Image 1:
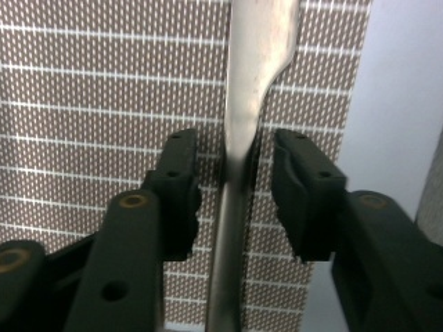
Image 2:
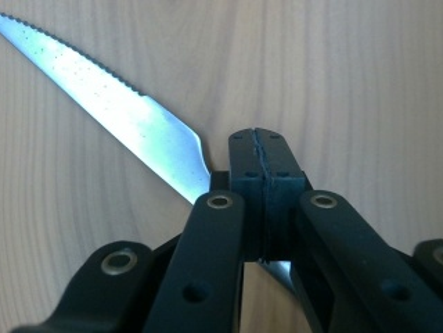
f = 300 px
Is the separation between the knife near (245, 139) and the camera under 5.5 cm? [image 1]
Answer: no
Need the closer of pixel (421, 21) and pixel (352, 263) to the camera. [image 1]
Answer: pixel (352, 263)
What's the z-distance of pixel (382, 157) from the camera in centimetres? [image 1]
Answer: approximately 11.5 cm
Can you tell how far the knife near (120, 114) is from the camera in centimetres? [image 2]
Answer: approximately 11.5 cm
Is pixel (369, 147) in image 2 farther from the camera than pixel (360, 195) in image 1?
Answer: yes
